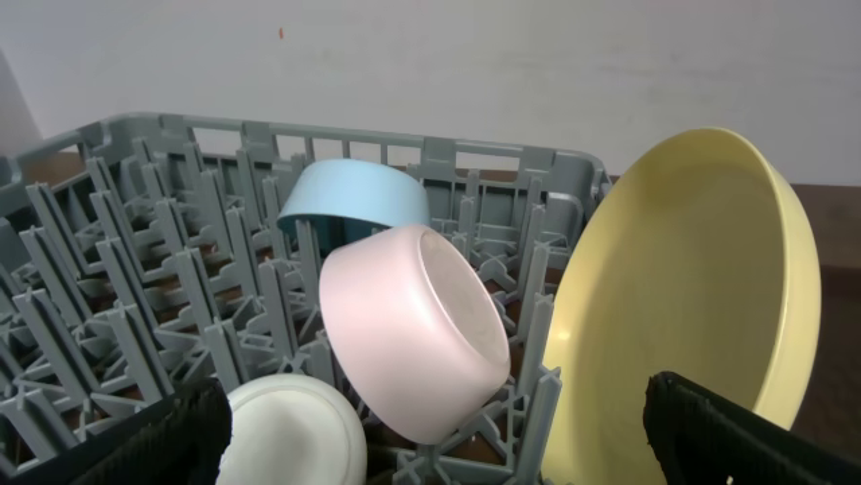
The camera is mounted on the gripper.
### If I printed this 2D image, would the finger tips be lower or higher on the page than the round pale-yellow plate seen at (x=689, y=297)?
lower

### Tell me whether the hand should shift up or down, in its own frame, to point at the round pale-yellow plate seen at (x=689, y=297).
down

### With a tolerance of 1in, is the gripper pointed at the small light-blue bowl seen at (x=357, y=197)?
no

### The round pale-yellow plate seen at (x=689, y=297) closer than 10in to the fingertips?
yes

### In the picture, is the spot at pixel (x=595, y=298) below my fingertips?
no

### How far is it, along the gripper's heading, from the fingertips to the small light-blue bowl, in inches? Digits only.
6.9

